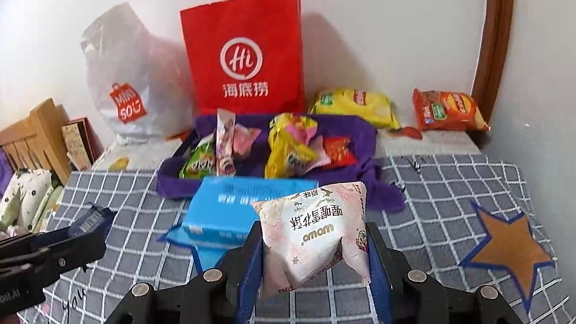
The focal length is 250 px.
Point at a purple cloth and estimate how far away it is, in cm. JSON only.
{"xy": [383, 196], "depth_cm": 33.4}
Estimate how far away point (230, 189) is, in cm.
29.0
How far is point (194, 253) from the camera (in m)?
0.281
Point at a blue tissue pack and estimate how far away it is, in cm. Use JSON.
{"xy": [221, 217], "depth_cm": 26.1}
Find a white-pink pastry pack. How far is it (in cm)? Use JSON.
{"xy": [313, 229], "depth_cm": 10.2}
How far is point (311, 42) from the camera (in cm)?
51.8
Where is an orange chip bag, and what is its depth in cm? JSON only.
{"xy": [439, 110], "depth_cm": 50.8}
